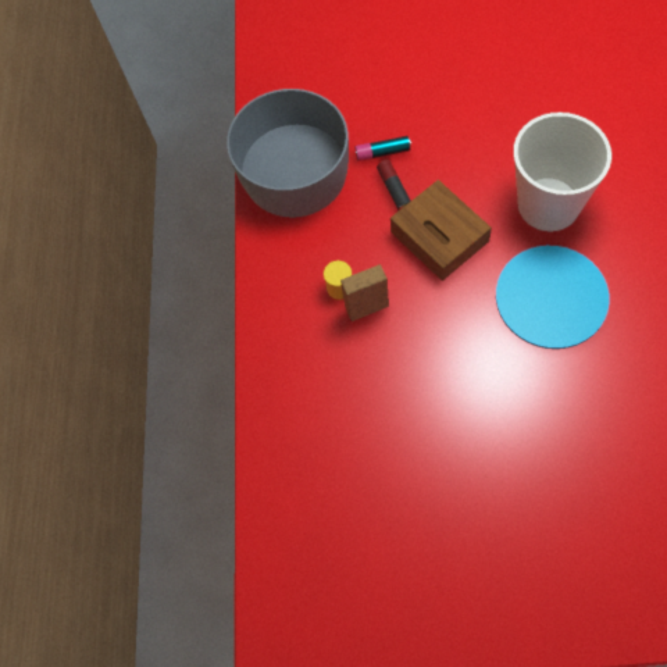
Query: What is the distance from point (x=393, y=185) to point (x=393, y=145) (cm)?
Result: 4 cm
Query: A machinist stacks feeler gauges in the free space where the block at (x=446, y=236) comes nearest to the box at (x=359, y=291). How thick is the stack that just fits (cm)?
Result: 5 cm
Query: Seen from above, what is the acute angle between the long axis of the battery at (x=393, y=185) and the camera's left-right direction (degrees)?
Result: 68°
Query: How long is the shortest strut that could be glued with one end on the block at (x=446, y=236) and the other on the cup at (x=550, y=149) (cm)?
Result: 4 cm
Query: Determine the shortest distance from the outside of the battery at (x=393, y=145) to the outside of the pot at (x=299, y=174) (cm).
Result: 1 cm
